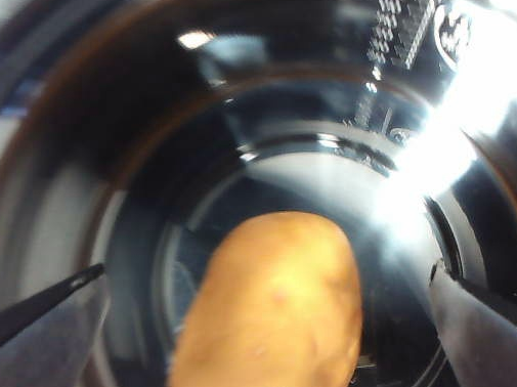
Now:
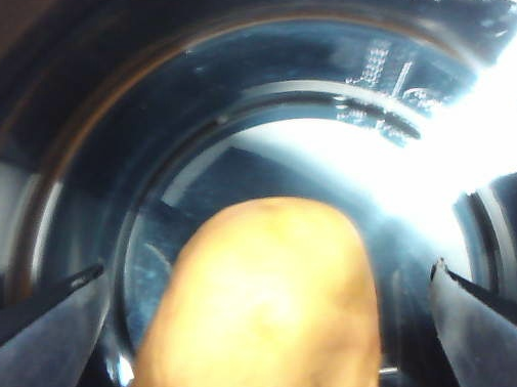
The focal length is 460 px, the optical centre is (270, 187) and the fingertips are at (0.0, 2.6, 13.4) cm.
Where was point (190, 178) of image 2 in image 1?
[216, 200]
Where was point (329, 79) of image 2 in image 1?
[328, 122]
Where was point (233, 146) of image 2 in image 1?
[251, 176]
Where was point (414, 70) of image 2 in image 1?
[396, 119]
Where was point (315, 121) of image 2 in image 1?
[317, 155]
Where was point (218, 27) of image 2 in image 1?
[247, 80]
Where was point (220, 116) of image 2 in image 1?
[245, 152]
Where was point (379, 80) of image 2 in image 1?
[369, 123]
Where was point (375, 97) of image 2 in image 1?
[365, 137]
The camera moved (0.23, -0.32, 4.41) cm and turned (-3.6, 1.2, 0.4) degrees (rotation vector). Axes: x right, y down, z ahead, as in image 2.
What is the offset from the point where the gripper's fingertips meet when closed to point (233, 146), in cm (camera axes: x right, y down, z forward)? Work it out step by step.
In image 1: (251, 176)
Lens distortion: small
Corrected for the turn = (251, 176) rotated by (3.6, -1.2, -0.4) degrees = (241, 147)
Disparity in x = 241 − 233 = 8 px, too small to triangulate
Depth ≈ 18.4 cm
Right of the camera = (x − centre x) × depth / focal length = (233 − 270) × 18.4 / 460 = -1.5 cm
Down from the camera = (y − centre y) × depth / focal length = (146 − 187) × 18.4 / 460 = -1.6 cm
From the fingertips = (right, down, depth) − fingertips = (-1.5, -1.6, 18.4) − (0.0, 2.6, 13.4) = (-1.5, -4.2, 5.0) cm
Would the fingertips close on that exact spot? no
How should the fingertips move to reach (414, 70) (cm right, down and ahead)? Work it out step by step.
In image 1: (396, 119)
Lens distortion: small
Corrected for the turn = (396, 119) rotated by (3.6, -1.2, -0.4) degrees = (386, 89)
Disparity in x = 386 − 414 = -28 px
Pixels from centre = 386 − 270 = 116 px
Depth = (focal length × move right − pixels from centre × move ahead) / disparity = (460 × 0.23 − 116 × 4.41) / (-28) = (105.8 − 511.56) / (-28) = -405.76 / (-28) = 14.5 cm
Right of the camera = (x − centre x) × depth / focal length = (414 − 270) × 14.5 / 460 = 4.5 cm
Down from the camera = (y − centre y) × depth / focal length = (70 − 187) × 14.5 / 460 = -3.7 cm
From the fingertips = (right, down, depth) − fingertips = (4.5, -3.7, 14.5) − (0.0, 2.6, 13.4) = (4.5, -6.3, 1.1) cm
Would the fingertips close on that exact spot? no
